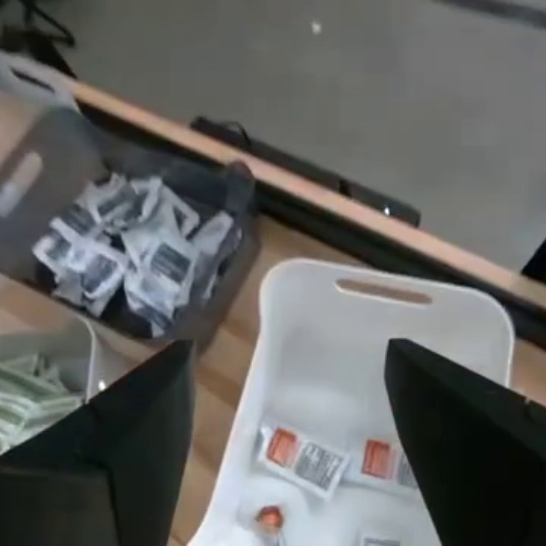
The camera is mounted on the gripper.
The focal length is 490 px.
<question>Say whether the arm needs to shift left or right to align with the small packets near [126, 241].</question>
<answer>Left</answer>
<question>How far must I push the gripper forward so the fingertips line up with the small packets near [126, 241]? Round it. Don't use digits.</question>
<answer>Eleven inches</answer>
